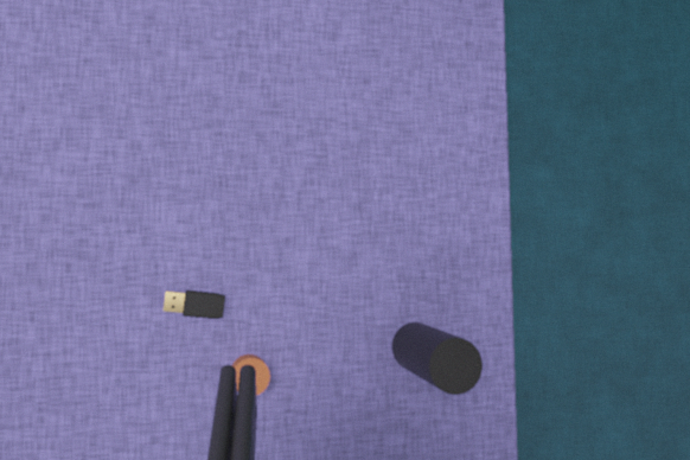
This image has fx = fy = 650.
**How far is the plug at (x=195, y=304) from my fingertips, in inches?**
8.8 in

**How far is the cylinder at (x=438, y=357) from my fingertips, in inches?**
8.3 in

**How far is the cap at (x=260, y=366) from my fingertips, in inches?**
8.8 in

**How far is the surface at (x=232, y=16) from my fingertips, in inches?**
11.5 in

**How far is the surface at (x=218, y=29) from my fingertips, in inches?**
11.3 in

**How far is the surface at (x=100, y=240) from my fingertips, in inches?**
9.5 in

